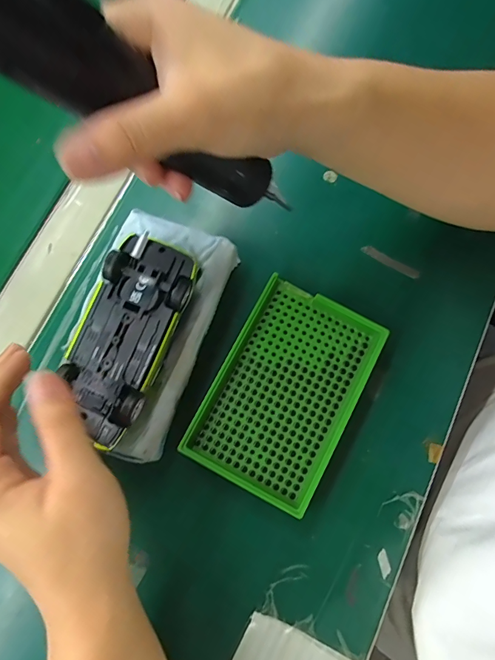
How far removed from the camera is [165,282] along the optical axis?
249 millimetres

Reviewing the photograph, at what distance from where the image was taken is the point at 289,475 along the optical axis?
0.267 meters

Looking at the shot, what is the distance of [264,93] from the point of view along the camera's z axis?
164 mm

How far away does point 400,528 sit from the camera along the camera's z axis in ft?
0.892

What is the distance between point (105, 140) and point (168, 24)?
2.35 inches

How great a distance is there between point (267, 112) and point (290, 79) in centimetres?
2.0

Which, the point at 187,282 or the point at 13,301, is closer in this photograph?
the point at 187,282

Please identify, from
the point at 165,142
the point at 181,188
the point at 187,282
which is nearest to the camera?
the point at 165,142

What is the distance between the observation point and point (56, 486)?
0.178 m

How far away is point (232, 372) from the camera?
278 mm

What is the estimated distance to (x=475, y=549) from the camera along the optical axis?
9.20 inches

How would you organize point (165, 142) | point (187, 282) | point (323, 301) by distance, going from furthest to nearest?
point (323, 301) > point (187, 282) > point (165, 142)

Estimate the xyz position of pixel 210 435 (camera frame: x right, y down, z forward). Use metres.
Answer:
(-0.025, 0.072, 0.271)

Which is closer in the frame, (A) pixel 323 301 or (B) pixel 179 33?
(B) pixel 179 33

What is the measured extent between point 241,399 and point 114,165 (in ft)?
0.564

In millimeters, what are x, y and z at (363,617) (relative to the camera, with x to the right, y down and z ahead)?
(76, 188, 262)

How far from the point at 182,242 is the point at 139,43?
126mm

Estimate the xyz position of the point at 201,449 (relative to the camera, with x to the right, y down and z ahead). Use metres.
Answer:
(-0.031, 0.080, 0.269)

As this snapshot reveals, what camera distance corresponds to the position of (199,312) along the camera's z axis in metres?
0.270

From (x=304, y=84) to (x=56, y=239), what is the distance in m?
0.218

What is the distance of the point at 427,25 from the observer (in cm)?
65.6

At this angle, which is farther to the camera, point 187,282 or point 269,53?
point 187,282

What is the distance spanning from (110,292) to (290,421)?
146 millimetres
